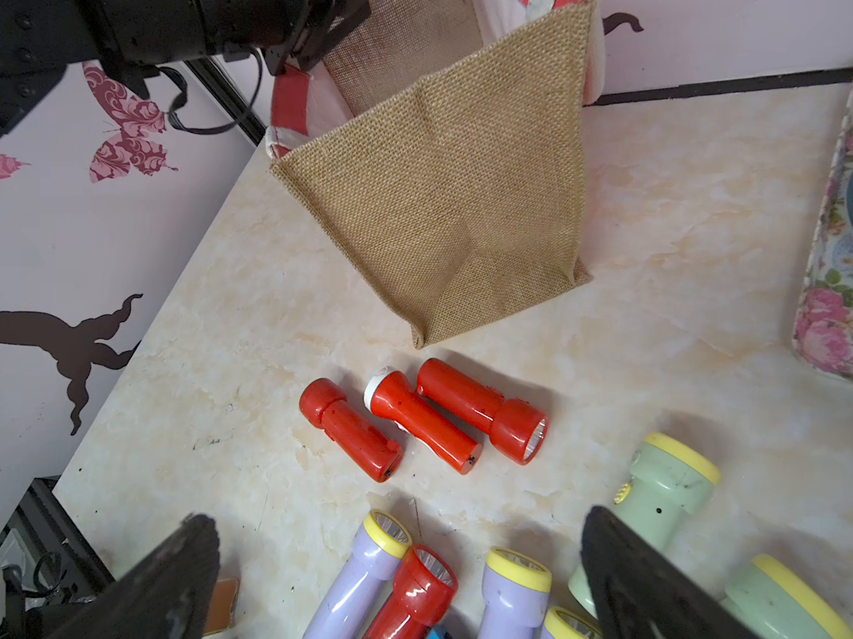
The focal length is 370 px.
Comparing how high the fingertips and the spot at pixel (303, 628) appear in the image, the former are higher.
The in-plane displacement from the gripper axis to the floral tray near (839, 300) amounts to 33.0 cm right and 2.5 cm down.
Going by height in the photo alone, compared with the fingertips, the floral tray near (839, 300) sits higher.
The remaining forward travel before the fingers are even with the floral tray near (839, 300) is 19.8 cm.
